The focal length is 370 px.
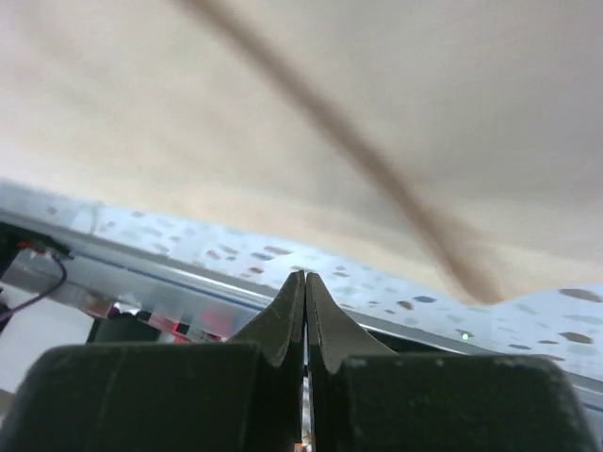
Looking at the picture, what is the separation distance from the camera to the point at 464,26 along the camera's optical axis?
84mm

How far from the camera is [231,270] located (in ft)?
1.140

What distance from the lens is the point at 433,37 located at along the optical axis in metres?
0.088

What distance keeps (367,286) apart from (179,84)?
197mm

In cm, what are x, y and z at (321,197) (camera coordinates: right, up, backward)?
(0.5, 1.4, -15.2)

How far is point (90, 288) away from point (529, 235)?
947mm

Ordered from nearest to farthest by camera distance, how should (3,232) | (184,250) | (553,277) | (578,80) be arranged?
(578,80) → (553,277) → (184,250) → (3,232)

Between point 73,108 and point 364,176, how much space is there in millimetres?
103

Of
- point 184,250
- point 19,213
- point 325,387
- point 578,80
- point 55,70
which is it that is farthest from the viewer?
point 19,213

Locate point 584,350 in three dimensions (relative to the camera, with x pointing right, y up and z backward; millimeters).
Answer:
(191, -82, -254)

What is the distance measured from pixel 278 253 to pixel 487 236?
144 mm

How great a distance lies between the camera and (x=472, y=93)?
99 millimetres

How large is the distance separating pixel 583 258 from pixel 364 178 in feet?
0.326

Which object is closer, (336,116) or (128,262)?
(336,116)

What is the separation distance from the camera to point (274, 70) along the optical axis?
0.108m

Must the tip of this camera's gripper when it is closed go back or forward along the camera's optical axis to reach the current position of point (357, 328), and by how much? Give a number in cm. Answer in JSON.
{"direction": "back", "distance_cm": 6.4}

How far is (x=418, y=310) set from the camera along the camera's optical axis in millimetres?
284

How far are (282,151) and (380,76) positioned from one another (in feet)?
0.147

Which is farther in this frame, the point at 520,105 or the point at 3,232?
the point at 3,232

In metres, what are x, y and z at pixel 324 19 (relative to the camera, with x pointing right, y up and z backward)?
(0.004, 0.053, -0.092)

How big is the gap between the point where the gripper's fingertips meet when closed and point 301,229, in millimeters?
33

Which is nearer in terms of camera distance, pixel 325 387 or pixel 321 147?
pixel 325 387

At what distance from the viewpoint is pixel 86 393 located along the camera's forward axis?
31mm

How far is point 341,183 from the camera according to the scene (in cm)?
14.4

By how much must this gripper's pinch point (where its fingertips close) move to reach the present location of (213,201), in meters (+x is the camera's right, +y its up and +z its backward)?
(-0.042, 0.032, -0.017)

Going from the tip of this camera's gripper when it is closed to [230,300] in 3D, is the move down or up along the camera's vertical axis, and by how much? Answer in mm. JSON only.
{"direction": "down", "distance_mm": 69}

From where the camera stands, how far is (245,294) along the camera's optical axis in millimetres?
414
